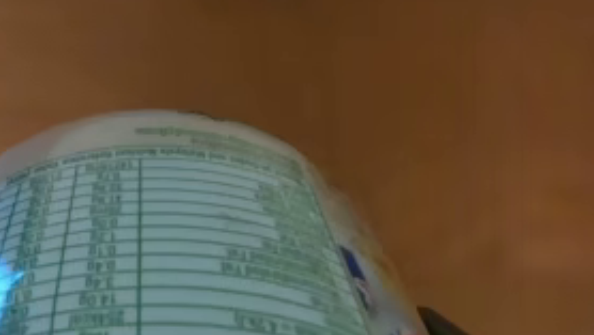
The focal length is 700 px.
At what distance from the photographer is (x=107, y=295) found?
0.067m

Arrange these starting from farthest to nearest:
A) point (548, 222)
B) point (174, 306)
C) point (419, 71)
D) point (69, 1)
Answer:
point (548, 222) > point (419, 71) > point (69, 1) > point (174, 306)

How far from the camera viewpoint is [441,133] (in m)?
0.447

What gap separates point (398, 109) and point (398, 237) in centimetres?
7.6

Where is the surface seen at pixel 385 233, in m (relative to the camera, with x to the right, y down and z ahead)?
(0.049, 0.038, 0.433)

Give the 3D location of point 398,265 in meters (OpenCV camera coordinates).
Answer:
(0.057, 0.057, 0.437)

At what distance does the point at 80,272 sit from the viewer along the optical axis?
0.069 m

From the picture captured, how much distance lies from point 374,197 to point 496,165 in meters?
0.084

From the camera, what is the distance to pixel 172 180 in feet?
0.269

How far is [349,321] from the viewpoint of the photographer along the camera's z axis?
0.075 m

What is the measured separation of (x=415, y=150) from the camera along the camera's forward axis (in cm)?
44.0

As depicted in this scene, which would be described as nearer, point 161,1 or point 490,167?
point 161,1

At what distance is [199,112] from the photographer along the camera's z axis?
15.17 inches

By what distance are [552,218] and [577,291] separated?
4.8 centimetres

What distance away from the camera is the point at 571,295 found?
0.484 meters

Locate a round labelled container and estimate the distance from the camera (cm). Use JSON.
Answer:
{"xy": [144, 278], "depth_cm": 6.9}

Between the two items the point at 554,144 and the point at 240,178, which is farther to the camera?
the point at 554,144

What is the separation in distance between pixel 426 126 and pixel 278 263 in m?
0.376
